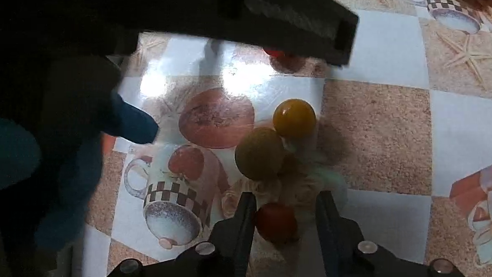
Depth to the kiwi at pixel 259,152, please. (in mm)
Roughly 121 millimeters
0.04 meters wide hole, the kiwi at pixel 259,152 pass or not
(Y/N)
Y
